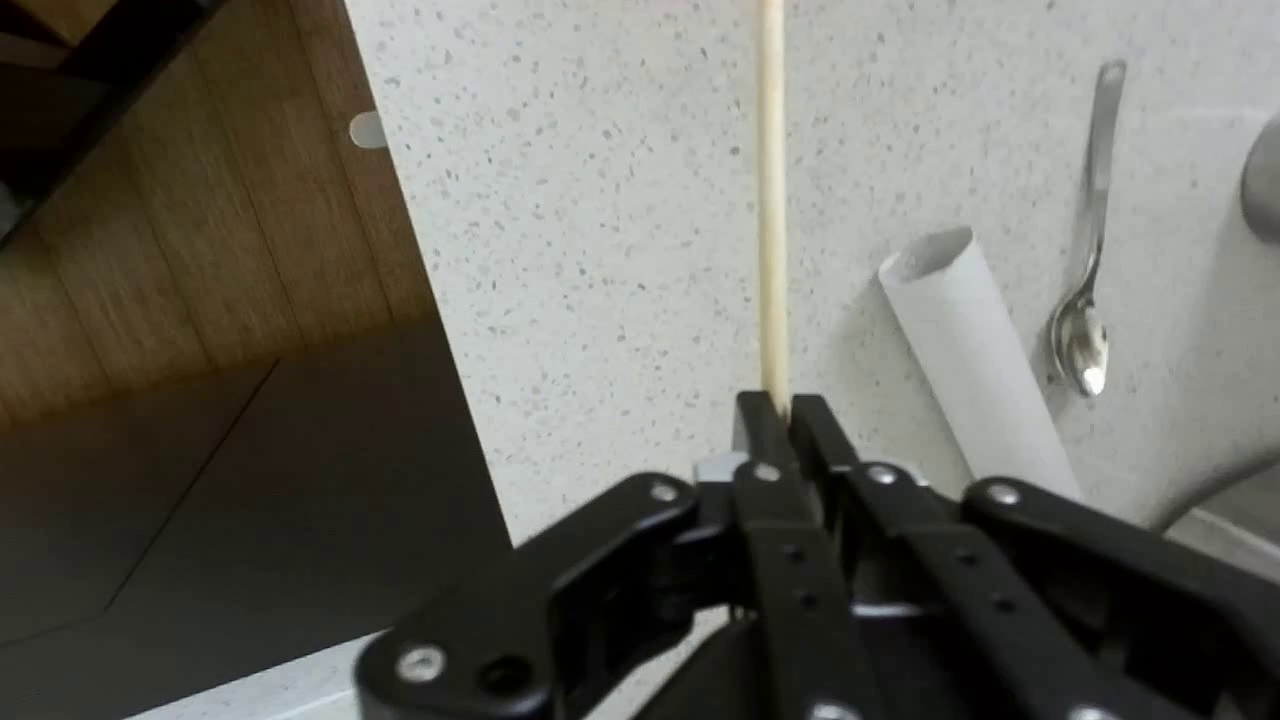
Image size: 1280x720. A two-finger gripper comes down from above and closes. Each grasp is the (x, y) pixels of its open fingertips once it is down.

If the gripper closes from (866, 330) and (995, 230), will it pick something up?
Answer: No

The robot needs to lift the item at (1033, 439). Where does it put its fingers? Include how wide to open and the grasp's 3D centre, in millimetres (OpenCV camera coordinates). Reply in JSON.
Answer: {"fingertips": [[928, 460], [1015, 301]], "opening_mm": 89, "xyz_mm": [162, 10, 367]}

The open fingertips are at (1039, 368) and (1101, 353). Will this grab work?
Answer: Yes

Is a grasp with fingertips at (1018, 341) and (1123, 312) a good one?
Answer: Yes

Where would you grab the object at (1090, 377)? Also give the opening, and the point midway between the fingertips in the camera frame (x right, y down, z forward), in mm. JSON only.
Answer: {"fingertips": [[1024, 360], [1117, 332]], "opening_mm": 59, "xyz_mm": [222, -8, 383]}

